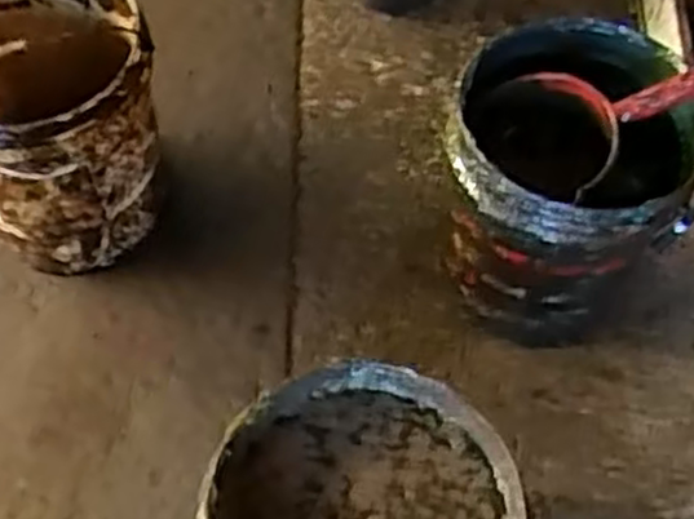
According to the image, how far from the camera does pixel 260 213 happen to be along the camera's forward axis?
1641mm

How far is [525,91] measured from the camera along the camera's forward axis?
125.0cm

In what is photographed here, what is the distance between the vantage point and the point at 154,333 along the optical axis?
1434 millimetres

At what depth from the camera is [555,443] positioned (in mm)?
1355

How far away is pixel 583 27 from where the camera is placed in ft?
4.092

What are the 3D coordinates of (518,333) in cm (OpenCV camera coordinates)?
(25.0, 10.8, 141.5)

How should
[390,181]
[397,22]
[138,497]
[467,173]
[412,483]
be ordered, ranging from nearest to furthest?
[412,483]
[467,173]
[138,497]
[390,181]
[397,22]

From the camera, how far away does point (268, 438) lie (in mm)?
993

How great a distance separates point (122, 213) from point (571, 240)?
0.651 meters

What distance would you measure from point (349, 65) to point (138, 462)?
82.0cm

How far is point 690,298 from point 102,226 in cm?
88.7

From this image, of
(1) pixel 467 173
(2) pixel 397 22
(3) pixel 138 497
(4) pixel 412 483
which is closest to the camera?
(4) pixel 412 483

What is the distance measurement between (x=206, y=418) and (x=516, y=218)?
1.733ft

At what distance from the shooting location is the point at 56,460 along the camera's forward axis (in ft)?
4.312

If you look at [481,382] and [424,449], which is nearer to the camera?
[424,449]

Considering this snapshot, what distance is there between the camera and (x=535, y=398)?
139.9cm

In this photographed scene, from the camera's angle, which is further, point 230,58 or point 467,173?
point 230,58

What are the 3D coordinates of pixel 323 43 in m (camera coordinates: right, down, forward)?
(-0.043, -0.400, 1.795)

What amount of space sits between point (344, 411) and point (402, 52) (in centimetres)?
91.7

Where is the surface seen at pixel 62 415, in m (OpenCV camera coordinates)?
(-0.406, 0.222, 1.365)

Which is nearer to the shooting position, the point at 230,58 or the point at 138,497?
the point at 138,497

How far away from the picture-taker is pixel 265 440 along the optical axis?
0.990 metres

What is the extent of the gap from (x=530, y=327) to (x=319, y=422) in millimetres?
483
